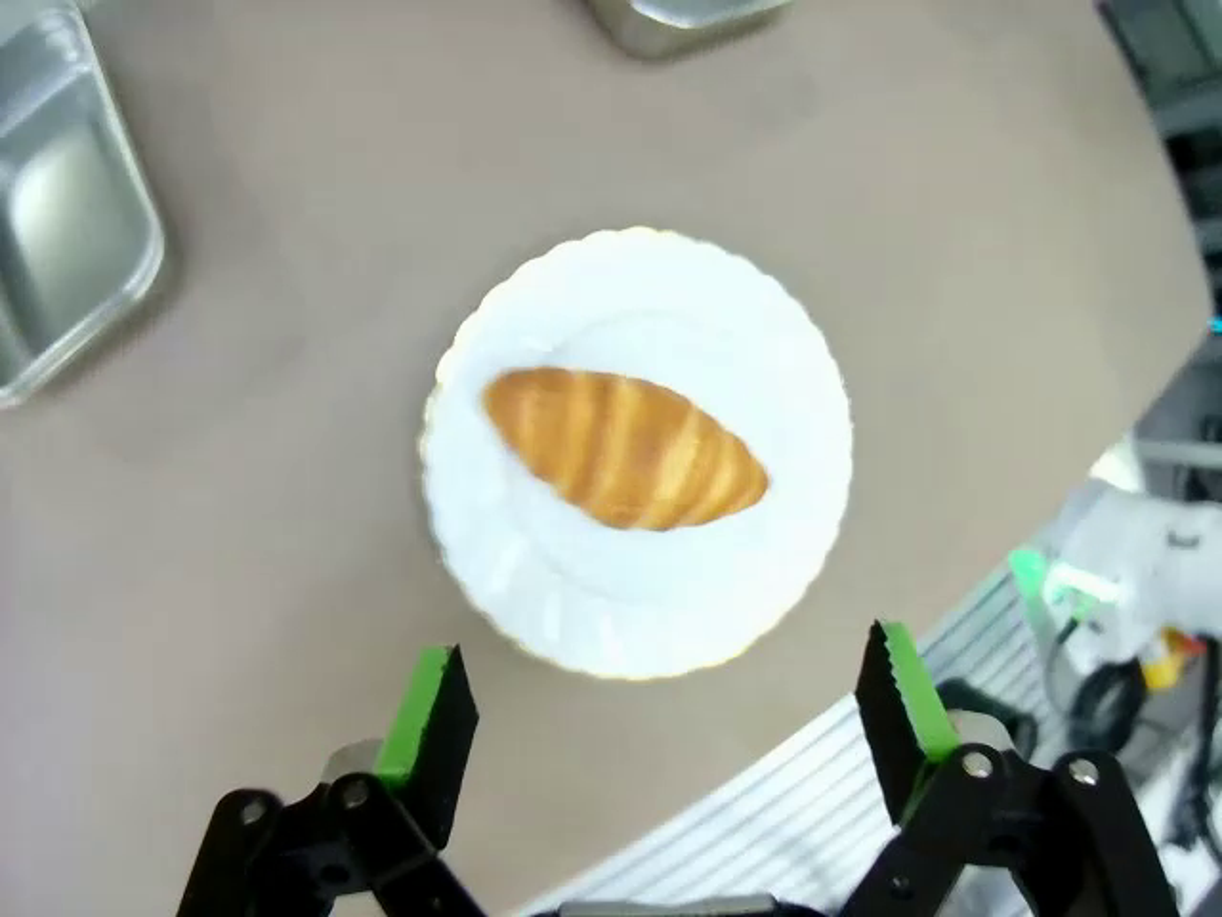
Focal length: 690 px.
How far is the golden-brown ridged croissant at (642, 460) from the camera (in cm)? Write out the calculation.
Physical span ≈ 12.8 cm
Edges: (502, 374), (730, 514)
Span in pixels = √((730 − 502)² + (514 − 374)²) = 268 px
Depth = focal length × physical span / span in pixels = 690 × 12.8 / 268 = 33.0 cm
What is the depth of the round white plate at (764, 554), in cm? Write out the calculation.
Physical span ≈ 22.4 cm
Edges: (569, 671), (701, 242)
Span in pixels = √((701 − 569)² + (671 − 242)²) = 449 px
Depth = focal length × physical span / span in pixels = 690 × 22.4 / 449 = 34.4 cm
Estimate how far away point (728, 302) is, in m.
0.344
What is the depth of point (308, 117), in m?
0.294
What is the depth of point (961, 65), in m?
0.389
